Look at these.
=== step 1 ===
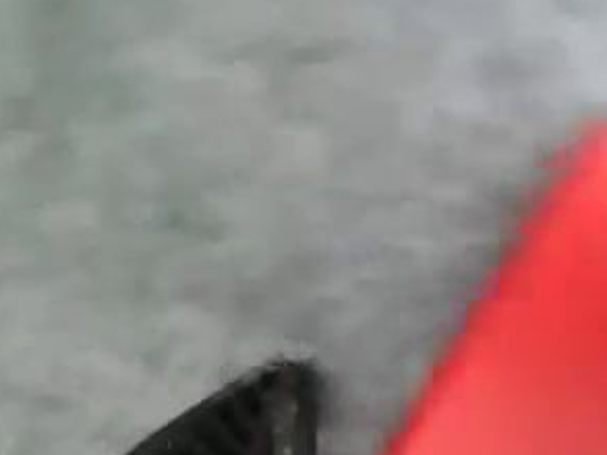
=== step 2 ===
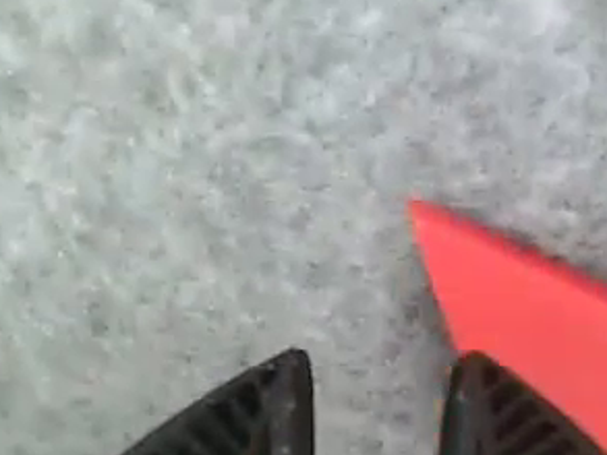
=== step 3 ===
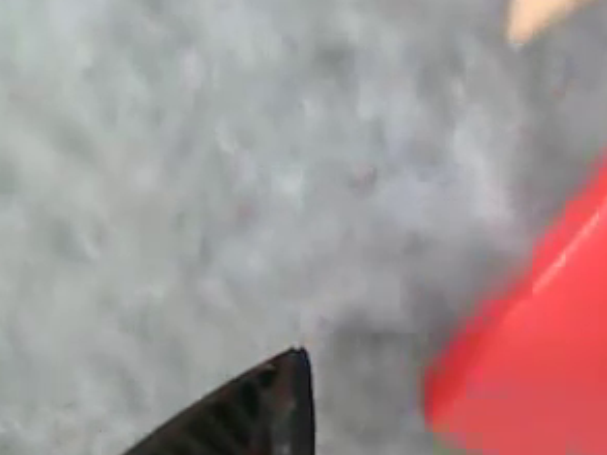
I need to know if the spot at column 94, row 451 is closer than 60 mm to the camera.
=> No.
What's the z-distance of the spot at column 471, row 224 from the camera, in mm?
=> 117
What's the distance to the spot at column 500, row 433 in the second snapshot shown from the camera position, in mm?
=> 110
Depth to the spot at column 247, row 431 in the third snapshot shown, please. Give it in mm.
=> 109
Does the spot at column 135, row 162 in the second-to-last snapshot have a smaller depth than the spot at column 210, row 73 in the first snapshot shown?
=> No.
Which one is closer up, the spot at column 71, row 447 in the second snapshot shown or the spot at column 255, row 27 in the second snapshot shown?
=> spot at column 255, row 27 in the second snapshot shown
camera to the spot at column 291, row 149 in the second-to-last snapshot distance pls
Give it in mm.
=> 137
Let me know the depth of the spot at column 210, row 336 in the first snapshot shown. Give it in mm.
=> 117
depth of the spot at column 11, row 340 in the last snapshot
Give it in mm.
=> 133
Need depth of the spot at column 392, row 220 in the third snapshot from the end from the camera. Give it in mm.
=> 108
